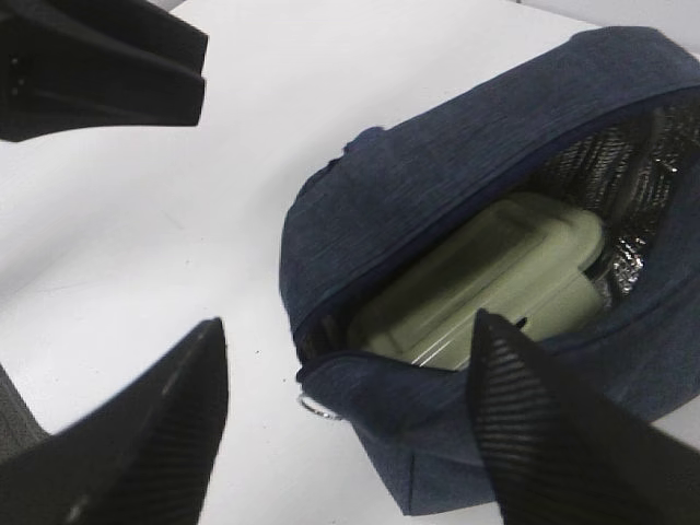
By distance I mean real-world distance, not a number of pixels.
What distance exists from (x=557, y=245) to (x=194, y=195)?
36.9 centimetres

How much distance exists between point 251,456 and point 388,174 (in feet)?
0.76

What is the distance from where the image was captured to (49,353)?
0.46m

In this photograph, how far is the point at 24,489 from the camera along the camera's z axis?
0.06 m

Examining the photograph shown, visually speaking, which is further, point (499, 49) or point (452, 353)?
point (499, 49)

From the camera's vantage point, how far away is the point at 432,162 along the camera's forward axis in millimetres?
226

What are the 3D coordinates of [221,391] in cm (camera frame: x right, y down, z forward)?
(-2.8, 3.2, 11.6)

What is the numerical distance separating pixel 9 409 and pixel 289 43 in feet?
1.59

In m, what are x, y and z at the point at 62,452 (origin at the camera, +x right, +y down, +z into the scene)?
(-0.038, 0.028, 0.071)

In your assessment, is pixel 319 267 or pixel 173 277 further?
pixel 173 277

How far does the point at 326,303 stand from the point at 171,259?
0.30m

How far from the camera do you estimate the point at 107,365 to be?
434mm

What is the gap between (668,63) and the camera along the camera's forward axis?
21.8 centimetres

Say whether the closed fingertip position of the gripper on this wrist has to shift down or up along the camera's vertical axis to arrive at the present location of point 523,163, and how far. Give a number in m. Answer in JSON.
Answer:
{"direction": "up", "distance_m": 0.056}

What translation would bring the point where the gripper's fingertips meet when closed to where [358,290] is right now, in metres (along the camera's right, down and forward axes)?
(0.004, -0.005, 0.112)

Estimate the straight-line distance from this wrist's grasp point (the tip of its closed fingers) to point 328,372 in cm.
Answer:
12.0

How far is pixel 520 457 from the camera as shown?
0.09m

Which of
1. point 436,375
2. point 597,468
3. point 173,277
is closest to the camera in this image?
point 597,468

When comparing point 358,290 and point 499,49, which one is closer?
point 358,290

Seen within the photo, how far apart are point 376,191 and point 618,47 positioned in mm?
119

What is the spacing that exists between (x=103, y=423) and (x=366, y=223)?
168mm

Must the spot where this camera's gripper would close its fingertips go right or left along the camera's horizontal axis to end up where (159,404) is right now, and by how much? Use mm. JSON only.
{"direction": "left", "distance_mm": 29}

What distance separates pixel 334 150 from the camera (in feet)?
1.74

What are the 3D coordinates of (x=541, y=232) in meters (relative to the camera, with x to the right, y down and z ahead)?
(0.102, -0.005, 0.289)

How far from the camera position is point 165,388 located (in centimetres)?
8.8

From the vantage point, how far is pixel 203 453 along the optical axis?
0.339 feet

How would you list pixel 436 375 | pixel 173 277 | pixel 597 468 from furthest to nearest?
pixel 173 277, pixel 436 375, pixel 597 468
